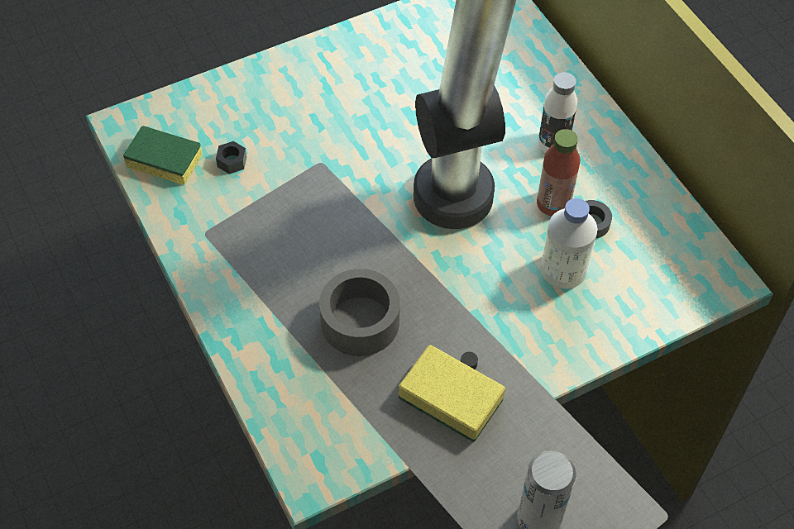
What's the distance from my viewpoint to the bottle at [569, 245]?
1.6m
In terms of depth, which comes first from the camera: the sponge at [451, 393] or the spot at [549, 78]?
the sponge at [451, 393]
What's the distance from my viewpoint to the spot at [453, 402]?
1.5m
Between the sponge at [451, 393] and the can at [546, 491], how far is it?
0.2m
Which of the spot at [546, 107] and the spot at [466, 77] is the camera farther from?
the spot at [546, 107]
